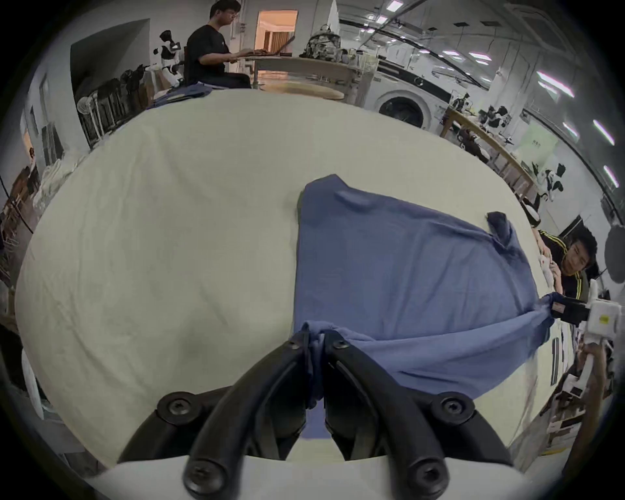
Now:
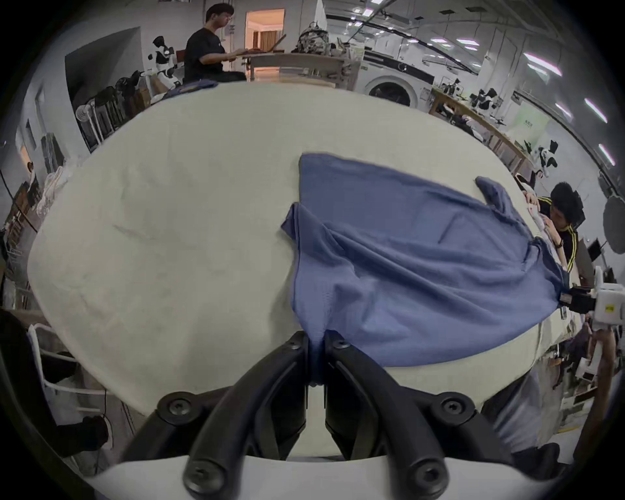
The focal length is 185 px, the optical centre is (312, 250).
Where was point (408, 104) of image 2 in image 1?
[420, 123]
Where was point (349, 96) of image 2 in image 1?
[359, 113]
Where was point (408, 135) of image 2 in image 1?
[428, 186]
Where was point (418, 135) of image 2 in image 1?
[439, 183]
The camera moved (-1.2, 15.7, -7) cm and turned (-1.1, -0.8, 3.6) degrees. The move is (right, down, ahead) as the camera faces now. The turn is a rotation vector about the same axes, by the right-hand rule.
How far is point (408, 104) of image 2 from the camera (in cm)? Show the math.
In image 1: (420, 123)
Lens distortion: too large to triangulate
Depth by eye ≈ 104.9 cm
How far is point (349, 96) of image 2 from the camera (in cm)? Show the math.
In image 1: (359, 113)
Lens distortion: too large to triangulate
Depth by eye ≈ 58.7 cm
